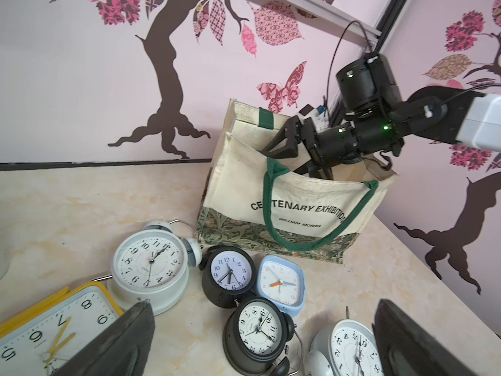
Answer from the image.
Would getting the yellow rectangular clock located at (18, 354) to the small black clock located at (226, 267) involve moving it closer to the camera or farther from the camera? Farther.
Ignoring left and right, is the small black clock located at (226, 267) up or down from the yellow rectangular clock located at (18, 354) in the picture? Up.
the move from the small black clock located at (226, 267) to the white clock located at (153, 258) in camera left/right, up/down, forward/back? Left 10.6 centimeters; up 2.9 centimeters; back 5.0 centimeters.
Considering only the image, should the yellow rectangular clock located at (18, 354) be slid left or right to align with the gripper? Right.
